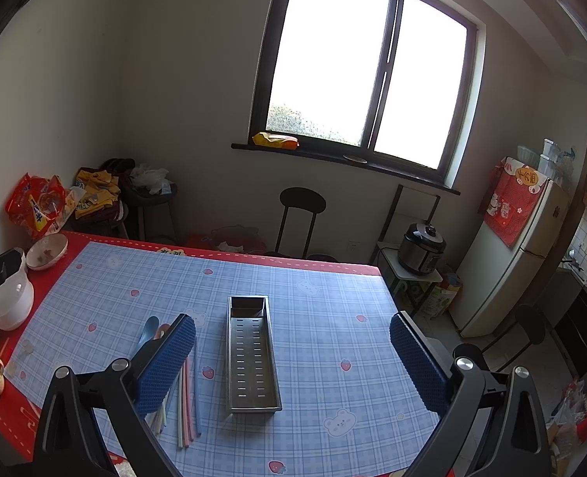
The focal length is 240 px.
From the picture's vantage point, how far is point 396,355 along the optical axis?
511 mm

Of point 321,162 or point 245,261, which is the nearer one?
point 245,261

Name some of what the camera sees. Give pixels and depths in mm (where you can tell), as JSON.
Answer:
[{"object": "blue checked tablecloth", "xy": [331, 329], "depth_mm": 565}, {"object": "white container", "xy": [9, 300]}, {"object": "steel slotted utensil tray", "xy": [252, 355], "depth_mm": 471}, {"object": "chopsticks", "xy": [186, 406], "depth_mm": 334}]

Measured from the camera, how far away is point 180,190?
4.404 feet

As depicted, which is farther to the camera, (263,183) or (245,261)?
(263,183)

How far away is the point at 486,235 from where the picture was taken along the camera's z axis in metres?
1.371

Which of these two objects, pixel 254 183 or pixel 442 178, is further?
pixel 442 178

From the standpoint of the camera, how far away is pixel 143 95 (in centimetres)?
101.4

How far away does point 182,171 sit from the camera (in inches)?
50.62

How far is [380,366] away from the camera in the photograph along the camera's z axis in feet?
1.588

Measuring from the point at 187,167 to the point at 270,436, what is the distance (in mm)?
1363

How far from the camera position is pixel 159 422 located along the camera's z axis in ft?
0.939

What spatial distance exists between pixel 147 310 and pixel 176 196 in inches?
40.47

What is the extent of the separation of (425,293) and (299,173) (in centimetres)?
118.4

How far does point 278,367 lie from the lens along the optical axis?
1.496 feet

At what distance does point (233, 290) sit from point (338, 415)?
0.412 metres

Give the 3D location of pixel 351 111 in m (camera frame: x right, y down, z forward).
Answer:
(0.358, -0.780, 1.301)

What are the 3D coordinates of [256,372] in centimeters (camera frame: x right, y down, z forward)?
(-7.5, 27.5, 43.5)
